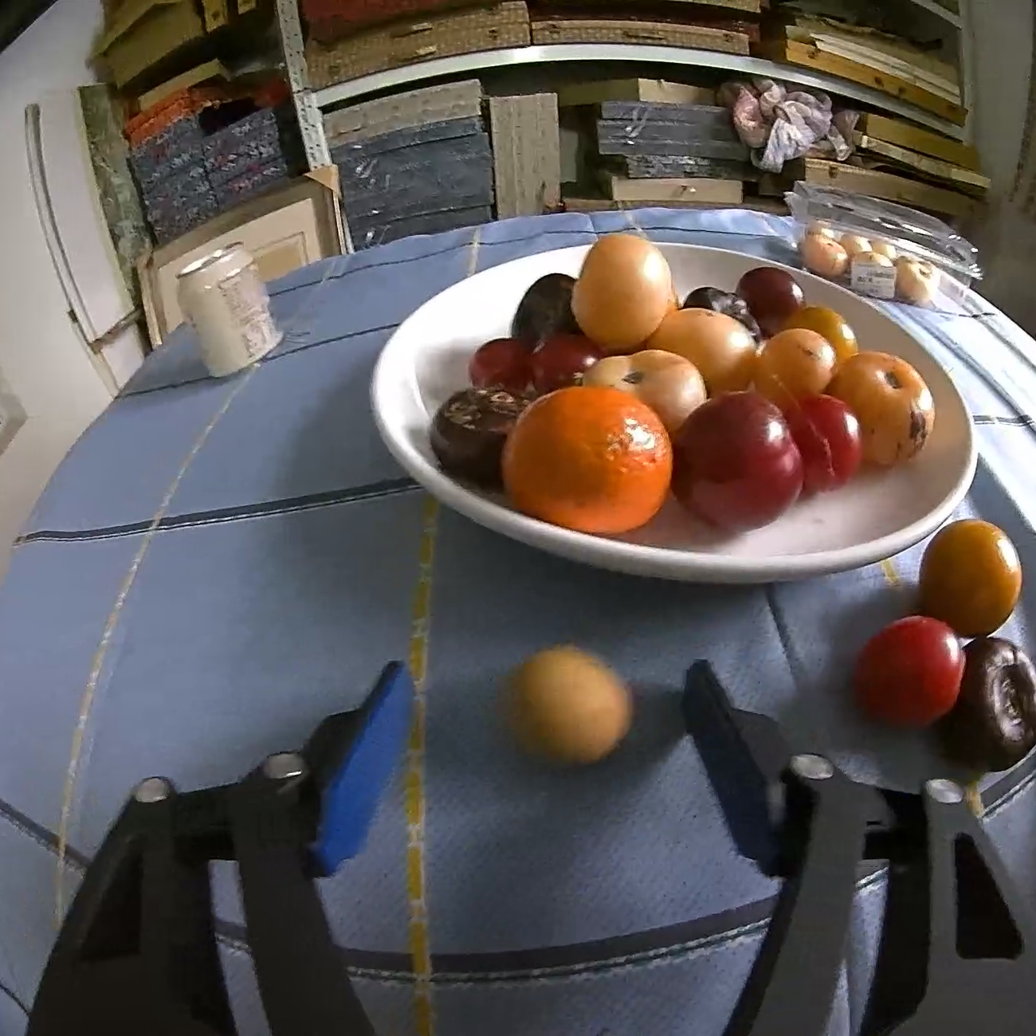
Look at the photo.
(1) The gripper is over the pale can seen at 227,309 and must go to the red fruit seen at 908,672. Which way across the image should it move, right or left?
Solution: right
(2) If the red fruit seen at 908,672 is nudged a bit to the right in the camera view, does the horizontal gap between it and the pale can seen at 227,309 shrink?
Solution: no
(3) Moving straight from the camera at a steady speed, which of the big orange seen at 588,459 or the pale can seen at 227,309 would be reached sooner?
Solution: the big orange
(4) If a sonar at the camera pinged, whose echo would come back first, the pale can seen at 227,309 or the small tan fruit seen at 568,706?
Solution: the small tan fruit
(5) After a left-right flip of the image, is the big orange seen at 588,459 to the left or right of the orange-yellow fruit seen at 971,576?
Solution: right
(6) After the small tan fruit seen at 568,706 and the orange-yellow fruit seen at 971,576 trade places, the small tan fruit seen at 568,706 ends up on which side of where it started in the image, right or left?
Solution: right
